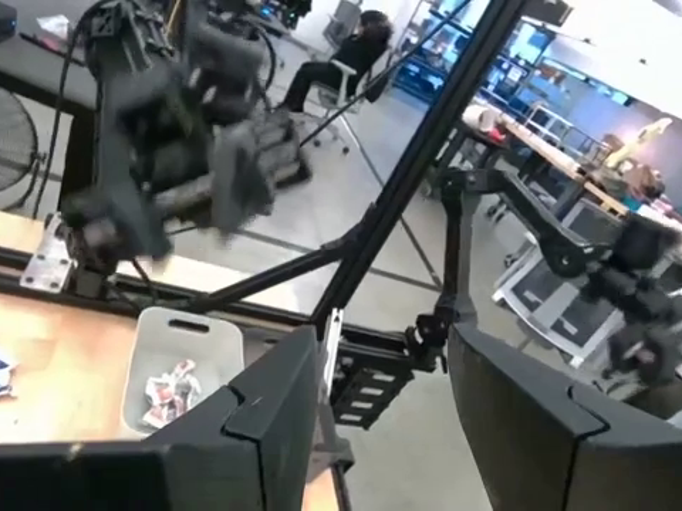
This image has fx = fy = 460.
The point at 627,60 lies at roughly 15 ft from the camera.
The distance between the lens and the light grey bin near 176,372 is 2 ft.
The estimated distance from the point at 588,64 to the light grey bin near 176,372 is 19 ft.
